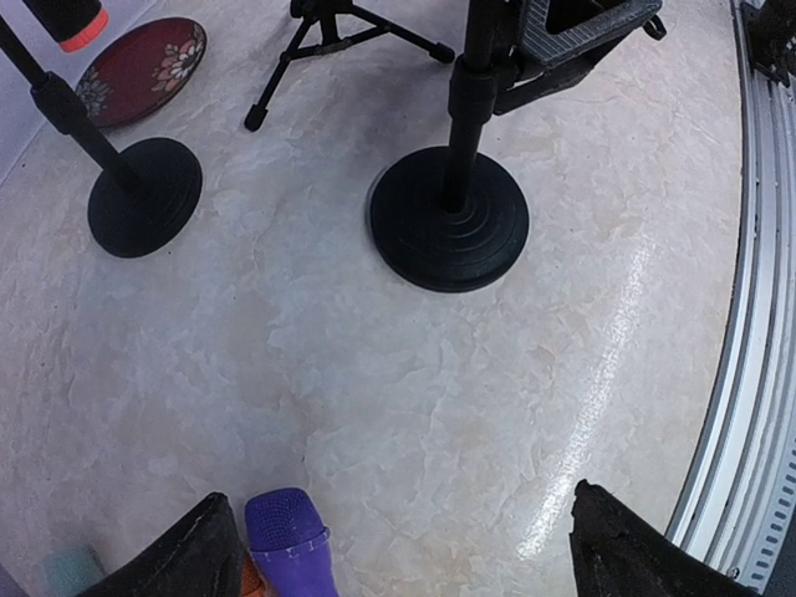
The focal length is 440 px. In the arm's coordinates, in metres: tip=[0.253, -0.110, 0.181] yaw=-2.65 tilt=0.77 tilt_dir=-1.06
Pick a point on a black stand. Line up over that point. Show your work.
Black stand: pixel (332, 42)
Where the gripper would land: (410, 467)
Error right in the picture ≈ -0.059 m
Error up in the picture ≈ 0.345 m
Picture right, in the arm's axes = (cos(yaw), sin(yaw)) = (cos(-2.65), sin(-2.65)) = (-0.882, -0.472)
Picture up, in the arm's axes = (-sin(yaw), cos(yaw)) = (0.472, -0.882)
Move = error right × picture right + error up × picture up = -0.059 × (-0.882, -0.472) + 0.345 × (0.472, -0.882) = (0.215, -0.276) m
Goal = tip + move = (0.253, -0.110) + (0.215, -0.276) = (0.468, -0.386) m
Length of the move = √(0.215² + (-0.276)²) = 0.350 m
Lined up already (within 0.02 m)? 0.350 ≥ 0.02, so no
